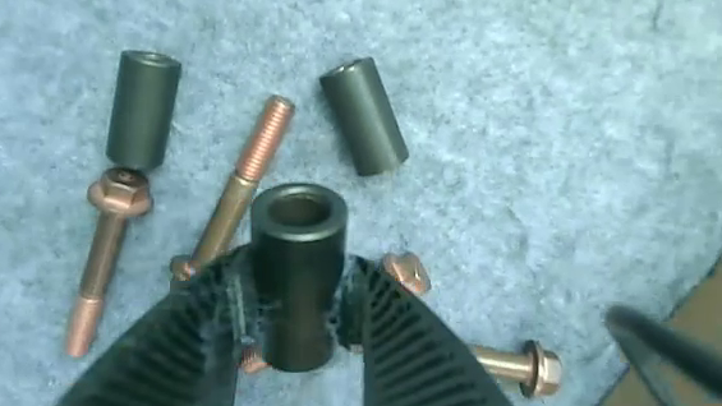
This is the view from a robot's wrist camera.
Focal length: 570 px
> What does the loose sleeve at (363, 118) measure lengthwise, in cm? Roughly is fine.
3 cm
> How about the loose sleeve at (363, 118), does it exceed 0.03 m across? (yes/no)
no
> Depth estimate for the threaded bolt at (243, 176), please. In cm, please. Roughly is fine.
19 cm
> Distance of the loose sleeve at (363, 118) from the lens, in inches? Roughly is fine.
7 in
